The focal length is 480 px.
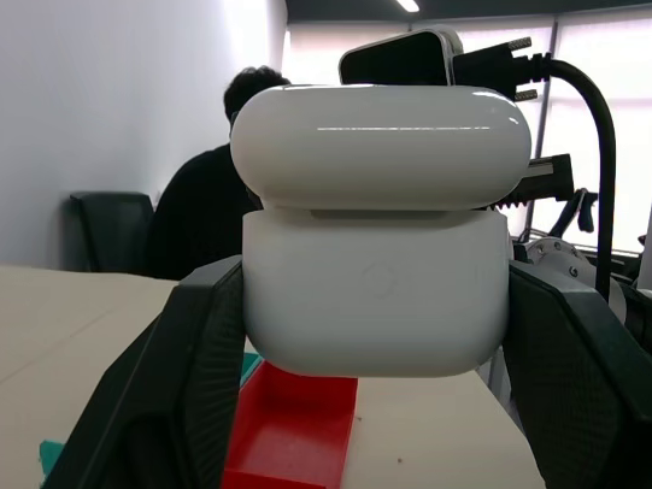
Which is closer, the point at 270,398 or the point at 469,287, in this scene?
the point at 469,287

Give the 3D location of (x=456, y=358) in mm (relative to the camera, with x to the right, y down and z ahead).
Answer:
(24, 21, 86)

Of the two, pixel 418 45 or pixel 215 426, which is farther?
pixel 418 45

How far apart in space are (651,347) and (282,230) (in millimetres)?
259

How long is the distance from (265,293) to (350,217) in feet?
0.069

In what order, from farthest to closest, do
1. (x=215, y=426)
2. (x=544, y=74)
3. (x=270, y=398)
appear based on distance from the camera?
1. (x=270, y=398)
2. (x=544, y=74)
3. (x=215, y=426)

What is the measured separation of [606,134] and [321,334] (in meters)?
0.142

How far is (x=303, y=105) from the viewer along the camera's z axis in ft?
0.266

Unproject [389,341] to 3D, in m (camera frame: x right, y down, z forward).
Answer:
(0.012, 0.018, 0.086)

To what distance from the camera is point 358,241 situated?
87 mm

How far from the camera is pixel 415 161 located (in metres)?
0.078

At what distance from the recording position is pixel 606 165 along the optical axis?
17.3 centimetres

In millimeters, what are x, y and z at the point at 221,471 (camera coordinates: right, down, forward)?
(-17, 36, 75)

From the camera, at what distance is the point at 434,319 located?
3.36 inches

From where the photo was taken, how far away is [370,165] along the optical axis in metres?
0.079

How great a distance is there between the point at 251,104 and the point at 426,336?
0.171 feet

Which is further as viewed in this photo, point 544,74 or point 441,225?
point 544,74

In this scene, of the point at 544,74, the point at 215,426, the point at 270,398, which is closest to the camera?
the point at 215,426

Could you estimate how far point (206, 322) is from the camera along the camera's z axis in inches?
2.85

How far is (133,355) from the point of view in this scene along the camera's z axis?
0.068 meters

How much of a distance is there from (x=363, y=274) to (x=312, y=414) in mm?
327

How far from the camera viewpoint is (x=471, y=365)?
88mm
